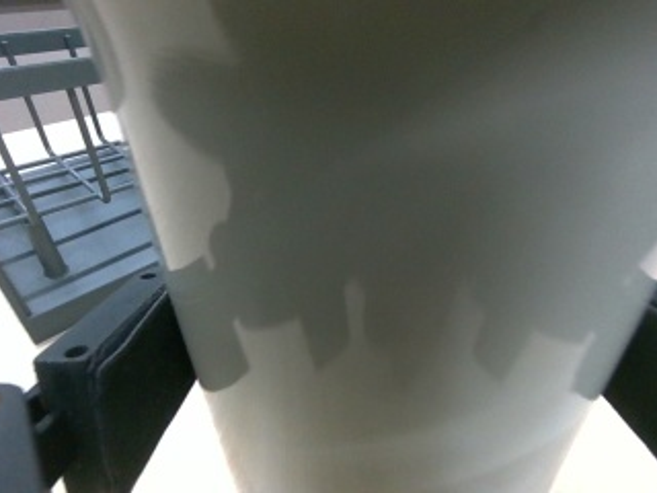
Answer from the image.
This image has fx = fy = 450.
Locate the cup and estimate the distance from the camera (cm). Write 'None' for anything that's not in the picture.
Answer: <432, 237>, 4.5 cm
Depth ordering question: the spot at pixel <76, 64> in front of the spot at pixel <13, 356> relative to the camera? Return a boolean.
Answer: true
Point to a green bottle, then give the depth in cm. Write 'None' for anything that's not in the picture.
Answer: None
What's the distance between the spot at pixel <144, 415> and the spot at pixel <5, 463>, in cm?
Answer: 2.2
